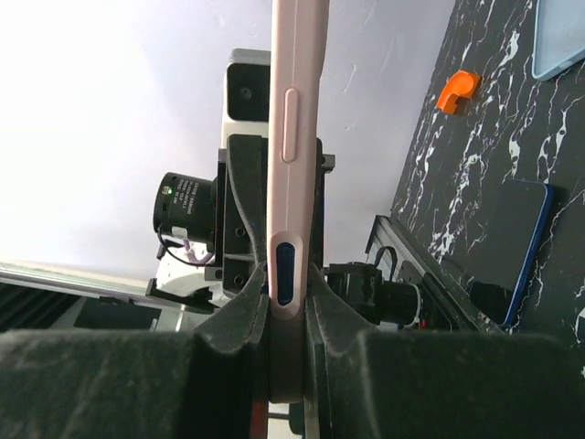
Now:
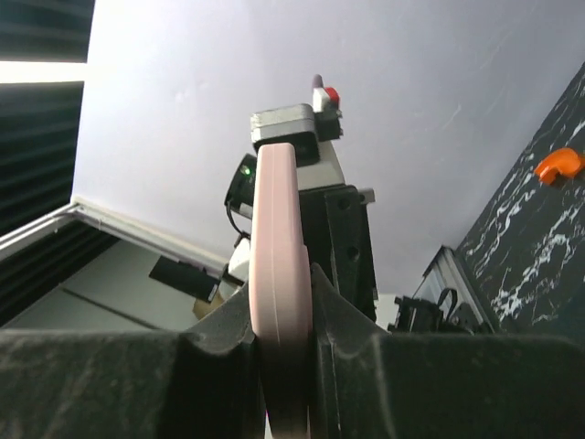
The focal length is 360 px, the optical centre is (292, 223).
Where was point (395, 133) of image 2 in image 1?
hidden
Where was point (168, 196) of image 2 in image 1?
[73, 226]
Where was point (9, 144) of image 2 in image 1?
out of view
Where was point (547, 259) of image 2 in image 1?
[467, 182]
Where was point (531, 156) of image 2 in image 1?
[433, 97]
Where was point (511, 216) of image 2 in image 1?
[428, 159]
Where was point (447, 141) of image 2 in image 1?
[352, 104]
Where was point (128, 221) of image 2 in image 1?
[33, 266]
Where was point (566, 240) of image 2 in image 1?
[478, 157]
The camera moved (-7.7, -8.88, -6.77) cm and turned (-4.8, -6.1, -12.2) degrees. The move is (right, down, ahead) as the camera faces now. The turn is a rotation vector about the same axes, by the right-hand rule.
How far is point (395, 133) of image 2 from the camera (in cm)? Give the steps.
In image 1: hidden, so can't triangulate
Depth ~ 76.8 cm
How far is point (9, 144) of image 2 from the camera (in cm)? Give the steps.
In image 1: out of view, so can't triangulate
Depth ~ 224.9 cm
